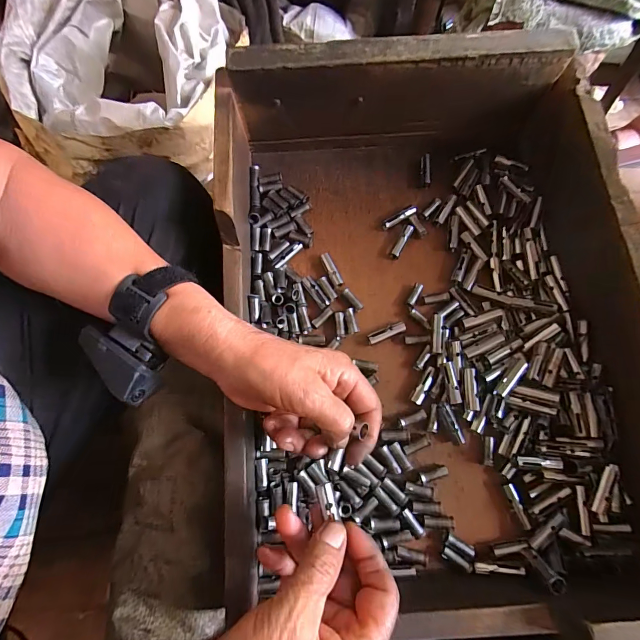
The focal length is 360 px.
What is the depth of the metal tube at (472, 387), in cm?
32.4
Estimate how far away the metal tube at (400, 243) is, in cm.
37.7
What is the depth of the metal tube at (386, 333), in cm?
35.1
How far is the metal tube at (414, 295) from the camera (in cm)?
36.1
